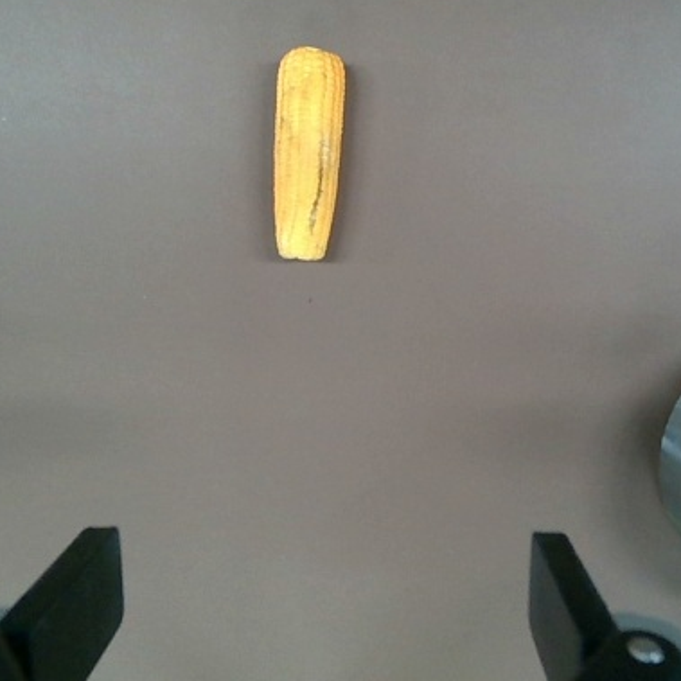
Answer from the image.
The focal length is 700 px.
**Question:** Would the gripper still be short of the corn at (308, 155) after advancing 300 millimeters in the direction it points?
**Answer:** yes

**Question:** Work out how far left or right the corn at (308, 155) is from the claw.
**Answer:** Estimate: 37 millimeters to the left.

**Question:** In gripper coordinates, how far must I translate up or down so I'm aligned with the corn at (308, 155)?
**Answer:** It's 121 millimeters up in the gripper's frame.

